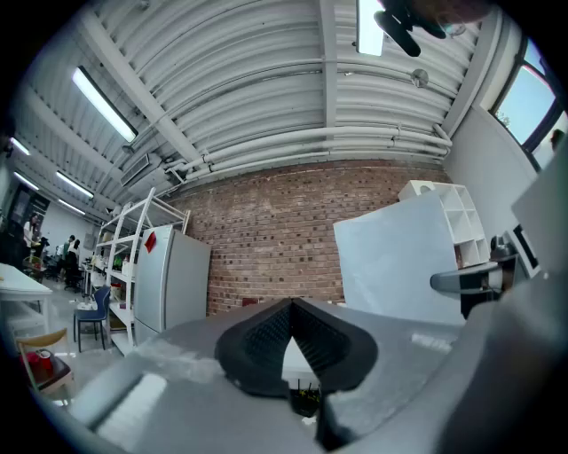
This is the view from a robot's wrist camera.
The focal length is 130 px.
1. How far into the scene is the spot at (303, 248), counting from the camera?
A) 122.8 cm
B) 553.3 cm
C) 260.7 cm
A
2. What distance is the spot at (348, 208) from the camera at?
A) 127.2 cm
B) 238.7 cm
A
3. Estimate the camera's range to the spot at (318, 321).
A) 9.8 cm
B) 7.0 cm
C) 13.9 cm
B
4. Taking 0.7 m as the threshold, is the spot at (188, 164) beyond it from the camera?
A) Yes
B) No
A
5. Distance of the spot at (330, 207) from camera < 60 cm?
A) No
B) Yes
A
